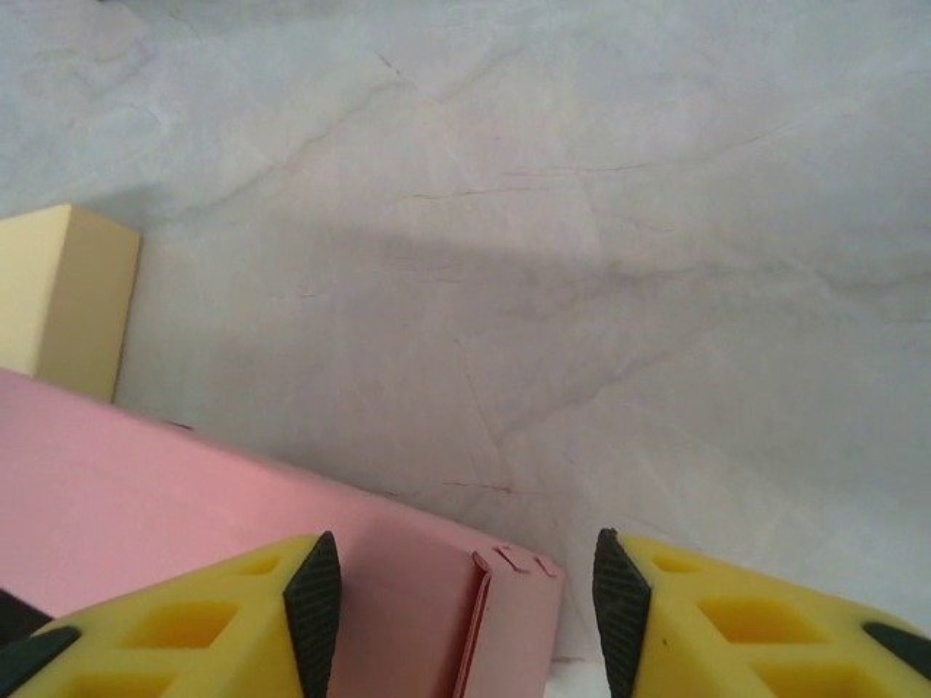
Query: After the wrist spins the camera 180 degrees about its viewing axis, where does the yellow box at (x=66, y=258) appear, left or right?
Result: right
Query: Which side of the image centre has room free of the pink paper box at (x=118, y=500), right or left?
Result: right
